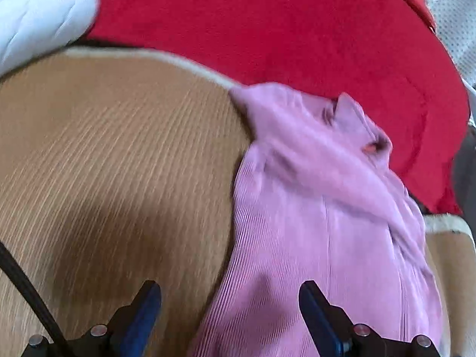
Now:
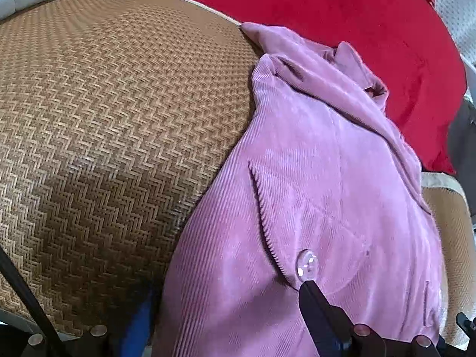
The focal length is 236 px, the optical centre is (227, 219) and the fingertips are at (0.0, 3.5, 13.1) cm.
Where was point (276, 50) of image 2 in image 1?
[266, 134]
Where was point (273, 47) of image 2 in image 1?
[263, 129]
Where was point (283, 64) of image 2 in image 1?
[272, 156]
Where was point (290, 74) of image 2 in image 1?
[280, 170]
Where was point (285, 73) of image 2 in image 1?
[274, 168]
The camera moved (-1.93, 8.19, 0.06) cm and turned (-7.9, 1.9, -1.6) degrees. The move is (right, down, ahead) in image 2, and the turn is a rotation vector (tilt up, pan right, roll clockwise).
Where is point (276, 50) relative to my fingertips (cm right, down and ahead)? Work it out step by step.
Match in image 1: (266, 134)
Lens distortion: too large to triangulate
Estimated depth ≈ 21.7 cm
Right of the camera ≈ 5.6 cm
Down from the camera ≈ -19.5 cm
Offset = (right, down, depth) − fingertips = (5.6, -19.5, 21.7) − (0.0, 3.5, 13.1) = (5.6, -23.0, 8.6) cm
Between the fingers? no
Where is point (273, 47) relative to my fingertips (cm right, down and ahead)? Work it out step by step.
Match in image 1: (263, 129)
Lens distortion: too large to triangulate
Estimated depth ≈ 21.8 cm
Right of the camera ≈ 5.4 cm
Down from the camera ≈ -20.1 cm
Offset = (right, down, depth) − fingertips = (5.4, -20.1, 21.8) − (0.0, 3.5, 13.1) = (5.4, -23.6, 8.7) cm
Between the fingers? no
